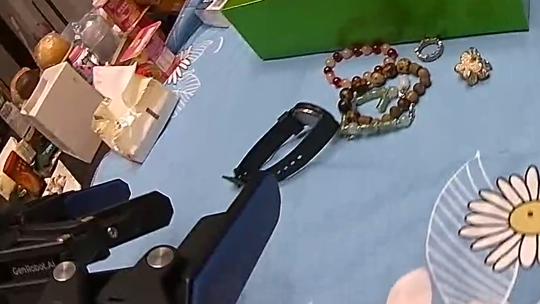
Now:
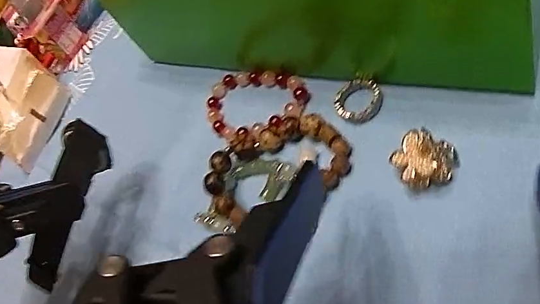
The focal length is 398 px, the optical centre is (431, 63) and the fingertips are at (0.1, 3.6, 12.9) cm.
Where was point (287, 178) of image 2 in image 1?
[393, 94]
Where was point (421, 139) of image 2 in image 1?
[471, 54]
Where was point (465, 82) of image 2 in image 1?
[488, 30]
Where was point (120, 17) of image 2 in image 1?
[242, 26]
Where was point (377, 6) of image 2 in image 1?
out of view
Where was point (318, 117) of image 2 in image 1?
[407, 59]
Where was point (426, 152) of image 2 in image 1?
[474, 60]
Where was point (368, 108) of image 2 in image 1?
[435, 52]
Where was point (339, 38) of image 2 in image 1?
[410, 17]
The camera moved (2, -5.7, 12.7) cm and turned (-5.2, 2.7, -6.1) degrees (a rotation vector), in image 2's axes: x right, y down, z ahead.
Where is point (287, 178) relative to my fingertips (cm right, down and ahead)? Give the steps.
In image 1: (393, 94)
Lens distortion: too large to triangulate
Depth by eye ≈ 15.9 cm
Right of the camera ≈ -6.2 cm
Down from the camera ≈ 4.9 cm
Offset = (right, down, depth) - fingertips = (-6.2, 4.9, 15.9) - (0.1, 3.6, 12.9) = (-6.3, 1.3, 3.0) cm
Would closing now pinch that exact spot? no
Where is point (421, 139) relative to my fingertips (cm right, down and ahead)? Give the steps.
In image 1: (471, 54)
Lens distortion: small
Without the rotation = (471, 54) rotated by (5.2, -2.7, 6.1) degrees = (455, 21)
Shift in y = 21 - 139 = -118 px
Pixels from centre = 21 - 63 = -42 px
Depth = (focal length · move down - pixels from centre · move ahead) / shift = (398 · (-5.7) - (-42) · 12.7) / (-118) = (-2268.6 - (-533.4)) / (-118) = -1735.2 / (-118) = 14.7 cm
Right of the camera = (x - centre x) · depth / focal length = (421 - 431) · 14.7 / 398 = -0.4 cm
Down from the camera = (y - centre y) · depth / focal length = (139 - 63) · 14.7 / 398 = 2.8 cm
Offset = (right, down, depth) - fingertips = (-0.4, 2.8, 14.7) - (0.1, 3.6, 12.9) = (-0.5, -0.8, 1.8) cm
Would closing now pinch that exact spot? no
